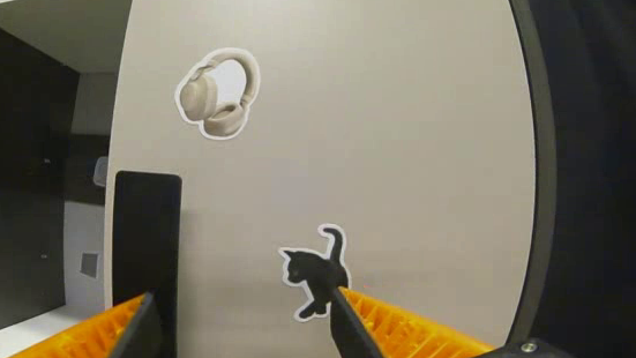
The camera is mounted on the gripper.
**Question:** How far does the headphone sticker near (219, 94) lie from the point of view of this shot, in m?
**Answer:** 0.195 m.

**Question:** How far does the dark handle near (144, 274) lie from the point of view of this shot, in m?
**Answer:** 0.161 m.

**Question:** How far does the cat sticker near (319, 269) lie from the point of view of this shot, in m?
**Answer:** 0.197 m.

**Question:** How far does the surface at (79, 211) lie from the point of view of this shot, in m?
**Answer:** 0.492 m.

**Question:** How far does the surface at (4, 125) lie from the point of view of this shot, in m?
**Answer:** 0.333 m.

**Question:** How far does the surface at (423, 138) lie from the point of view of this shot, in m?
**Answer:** 0.203 m.

